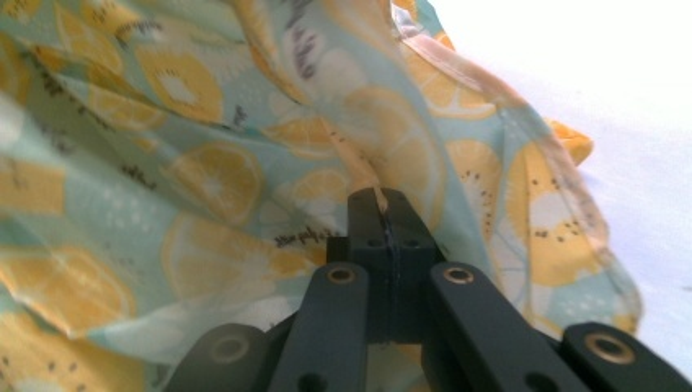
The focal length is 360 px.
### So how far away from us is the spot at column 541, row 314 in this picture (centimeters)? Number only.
12.3

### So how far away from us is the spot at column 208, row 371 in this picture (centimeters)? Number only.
5.1

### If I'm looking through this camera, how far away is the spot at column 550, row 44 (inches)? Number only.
9.9

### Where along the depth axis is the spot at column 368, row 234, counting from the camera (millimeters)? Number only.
85

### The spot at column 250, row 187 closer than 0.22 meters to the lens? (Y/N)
Y

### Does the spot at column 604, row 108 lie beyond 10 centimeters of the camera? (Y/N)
Y

